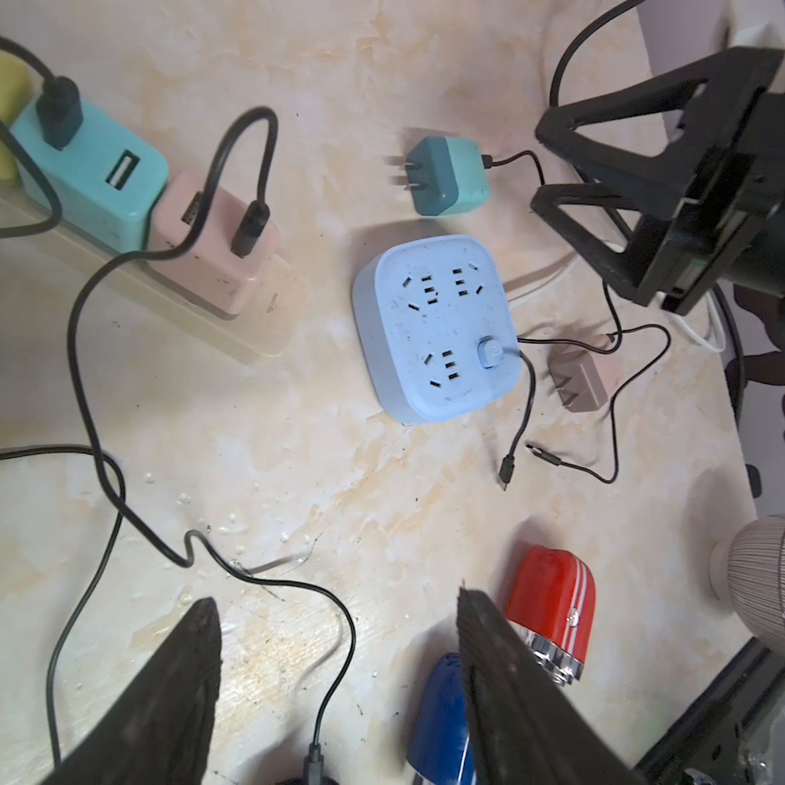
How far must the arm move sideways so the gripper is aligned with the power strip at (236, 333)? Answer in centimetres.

left: 4 centimetres

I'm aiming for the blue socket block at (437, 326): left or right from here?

right

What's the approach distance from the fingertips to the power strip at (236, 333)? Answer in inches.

5 inches

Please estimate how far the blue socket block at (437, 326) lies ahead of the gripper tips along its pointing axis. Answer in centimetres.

17 centimetres

